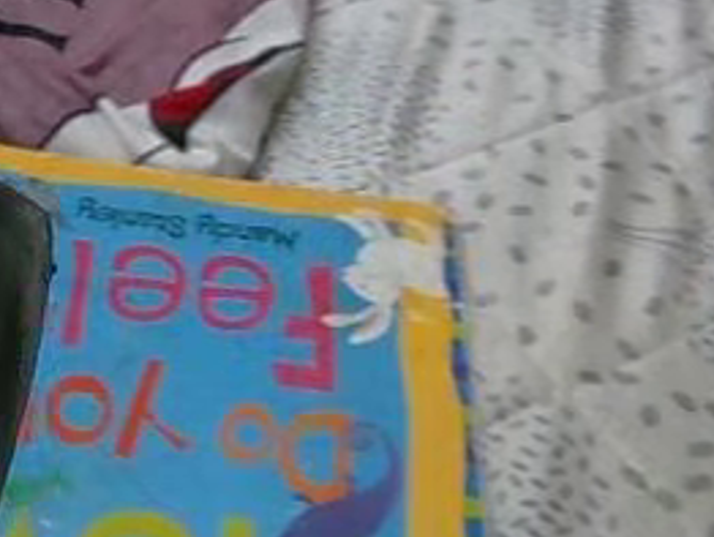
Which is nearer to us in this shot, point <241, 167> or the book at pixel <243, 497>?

book at pixel <243, 497>

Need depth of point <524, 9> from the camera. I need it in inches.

18

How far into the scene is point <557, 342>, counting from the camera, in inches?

14

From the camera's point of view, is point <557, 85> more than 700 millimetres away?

No

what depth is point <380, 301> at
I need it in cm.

33

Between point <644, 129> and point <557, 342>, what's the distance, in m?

0.11

